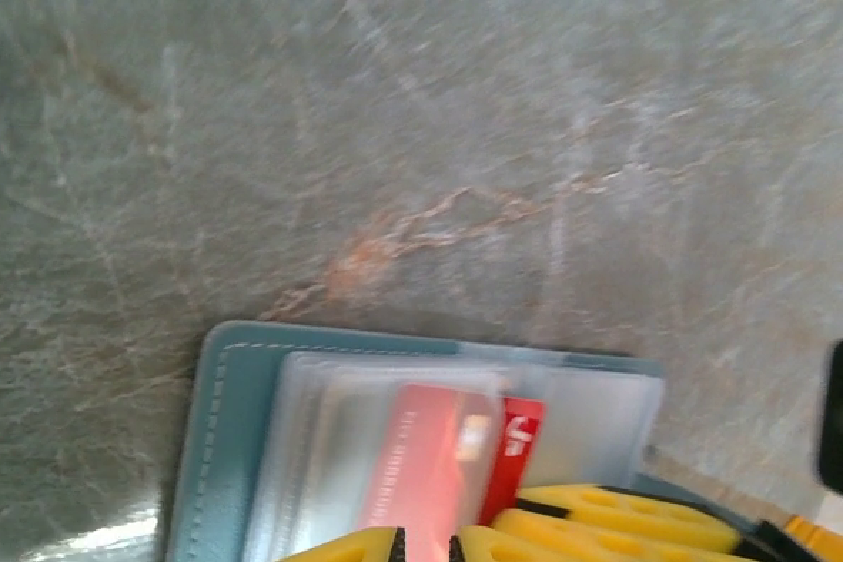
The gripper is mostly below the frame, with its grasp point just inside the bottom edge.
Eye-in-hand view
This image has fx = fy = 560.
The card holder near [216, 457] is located 1.6 inches from the end effector's fingertips.
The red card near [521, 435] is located 2.0 inches from the end effector's fingertips.
